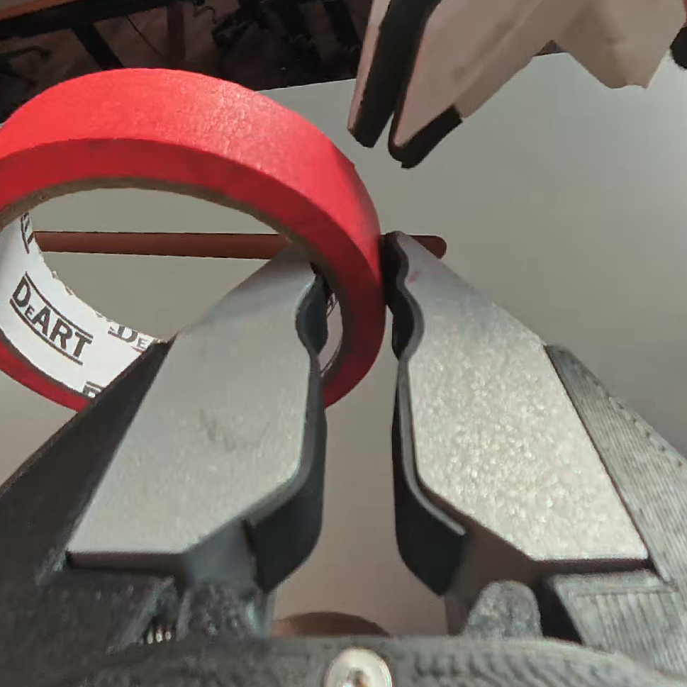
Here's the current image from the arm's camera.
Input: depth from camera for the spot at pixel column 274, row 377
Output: 9.0 cm.
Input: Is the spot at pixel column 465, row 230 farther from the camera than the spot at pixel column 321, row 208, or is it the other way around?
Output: The spot at pixel column 465, row 230.
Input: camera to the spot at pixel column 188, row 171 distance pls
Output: 9.4 cm.
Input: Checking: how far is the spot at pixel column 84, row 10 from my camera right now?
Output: 191.2 cm.
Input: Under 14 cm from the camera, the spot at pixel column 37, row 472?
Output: Yep.
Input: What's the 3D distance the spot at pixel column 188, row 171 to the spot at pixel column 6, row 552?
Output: 6.0 cm.
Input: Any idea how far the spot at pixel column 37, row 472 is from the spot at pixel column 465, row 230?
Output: 26.6 cm.
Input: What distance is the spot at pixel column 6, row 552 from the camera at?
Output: 6.8 cm.
